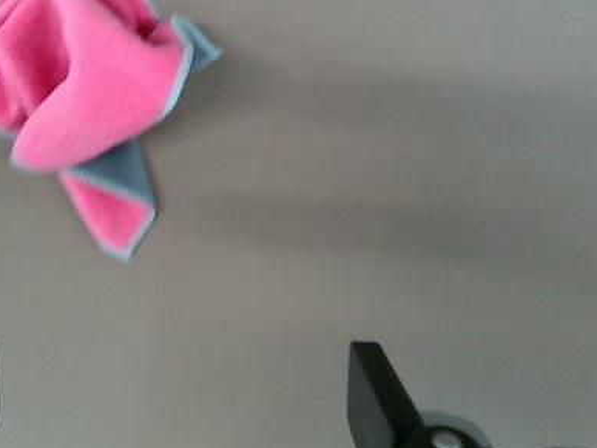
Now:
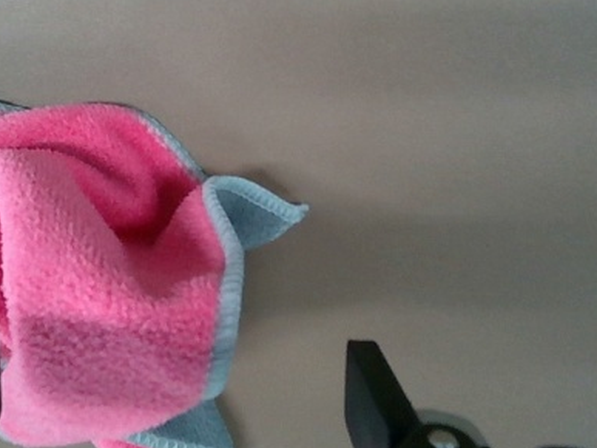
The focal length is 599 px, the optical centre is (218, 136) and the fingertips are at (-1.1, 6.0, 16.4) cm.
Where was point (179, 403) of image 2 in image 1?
[152, 109]
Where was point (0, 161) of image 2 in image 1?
out of view
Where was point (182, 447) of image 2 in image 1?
[126, 189]
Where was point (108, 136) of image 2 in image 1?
out of view
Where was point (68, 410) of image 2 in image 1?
[92, 108]
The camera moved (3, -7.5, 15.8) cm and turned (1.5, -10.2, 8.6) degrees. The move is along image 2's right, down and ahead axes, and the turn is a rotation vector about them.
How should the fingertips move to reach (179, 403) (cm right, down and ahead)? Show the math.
Match in image 1: (152, 109)
Lens distortion: small
Without the rotation = (152, 109) rotated by (-1.5, 10.2, -8.6) degrees = (256, 127)
Disparity in y = 127 − 403 = -276 px
Pixels from centre = 127 − 136 = -9 px
Depth = (focal length × move down − pixels from centre × move ahead) ÷ disparity = (599 × (-7.5) − (-9) × 15.8) ÷ (-276) = (-4492.5 − (-142.2)) ÷ (-276) = -4350.3 ÷ (-276) = 15.8 cm
Right of the camera = (x − centre x) × depth ÷ focal length = (179 − 218) × 15.8 ÷ 599 = -1.0 cm
Down from the camera = (y − centre y) × depth ÷ focal length = (403 − 136) × 15.8 ÷ 599 = 7.0 cm
From the fingertips = (right, down, depth) − fingertips = (-1.0, 7.0, 15.8) − (-1.1, 6.0, 16.4) = (0.1, 1.0, -0.6) cm
Would the fingertips close on that exact spot? maybe
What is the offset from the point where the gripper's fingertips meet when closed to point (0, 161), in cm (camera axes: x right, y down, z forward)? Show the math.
Match in image 1: out of view, so can't triangulate
Estimated depth ≈ 18.8 cm
Right of the camera = (x − centre x) × depth ÷ focal length = (0 − 218) × 18.8 ÷ 599 = -6.8 cm
Down from the camera = (y − centre y) × depth ÷ focal length = (161 − 136) × 18.8 ÷ 599 = 0.8 cm
From the fingertips = (right, down, depth) − fingertips = (-6.8, 0.8, 18.8) − (-1.1, 6.0, 16.4) = (-5.7, -5.2, 2.4) cm
Would the fingertips close on that exact spot? no
